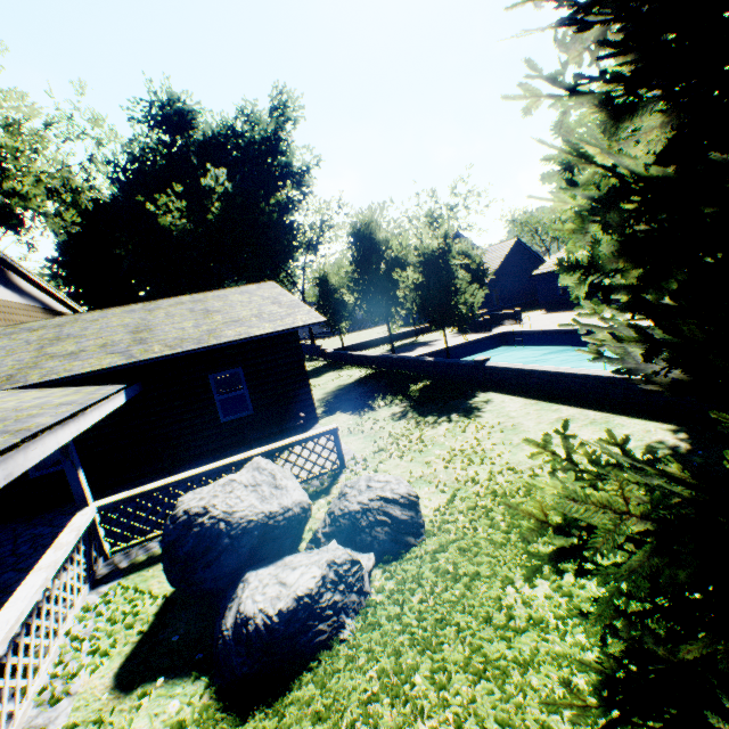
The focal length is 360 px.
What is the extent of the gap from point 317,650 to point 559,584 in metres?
2.83

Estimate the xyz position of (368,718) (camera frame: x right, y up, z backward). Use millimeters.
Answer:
(35, -3144, -3240)

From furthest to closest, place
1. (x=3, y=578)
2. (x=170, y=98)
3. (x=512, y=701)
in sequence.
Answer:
(x=170, y=98), (x=3, y=578), (x=512, y=701)

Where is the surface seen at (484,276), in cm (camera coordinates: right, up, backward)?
(1096, 805, -3325)

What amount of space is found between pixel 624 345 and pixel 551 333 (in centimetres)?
2122

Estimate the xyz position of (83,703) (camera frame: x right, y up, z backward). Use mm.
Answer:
(-3099, -3741, -4023)

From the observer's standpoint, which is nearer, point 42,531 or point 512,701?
point 512,701

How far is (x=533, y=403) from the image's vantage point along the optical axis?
33.7ft

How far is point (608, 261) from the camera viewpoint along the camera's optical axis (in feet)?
6.94

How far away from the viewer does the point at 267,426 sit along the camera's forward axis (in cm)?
1169

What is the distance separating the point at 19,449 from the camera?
4047 mm

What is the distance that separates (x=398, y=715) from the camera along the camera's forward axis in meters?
3.24

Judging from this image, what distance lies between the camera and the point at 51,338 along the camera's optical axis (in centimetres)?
1180

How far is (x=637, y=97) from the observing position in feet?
8.51

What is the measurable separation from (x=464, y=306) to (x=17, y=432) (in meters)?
15.0

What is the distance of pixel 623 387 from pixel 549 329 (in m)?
14.7

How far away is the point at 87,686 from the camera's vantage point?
423 cm

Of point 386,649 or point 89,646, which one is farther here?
point 89,646

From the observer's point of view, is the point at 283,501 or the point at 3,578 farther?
the point at 3,578

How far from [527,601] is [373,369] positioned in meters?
17.7

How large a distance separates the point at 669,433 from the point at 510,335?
18.9 metres

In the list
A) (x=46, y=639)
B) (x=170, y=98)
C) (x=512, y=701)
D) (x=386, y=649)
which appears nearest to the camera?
(x=512, y=701)

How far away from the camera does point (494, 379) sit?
12.6 meters
